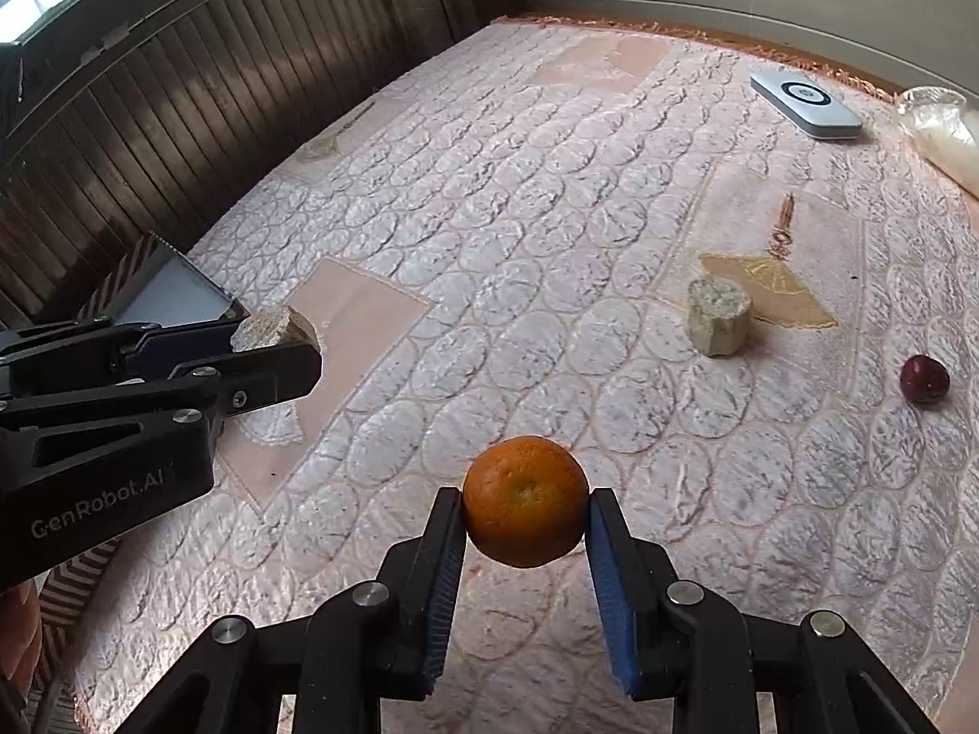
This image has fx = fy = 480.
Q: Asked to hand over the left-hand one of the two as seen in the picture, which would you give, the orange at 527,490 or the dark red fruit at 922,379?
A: the orange
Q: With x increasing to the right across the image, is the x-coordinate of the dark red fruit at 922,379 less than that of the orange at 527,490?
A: no
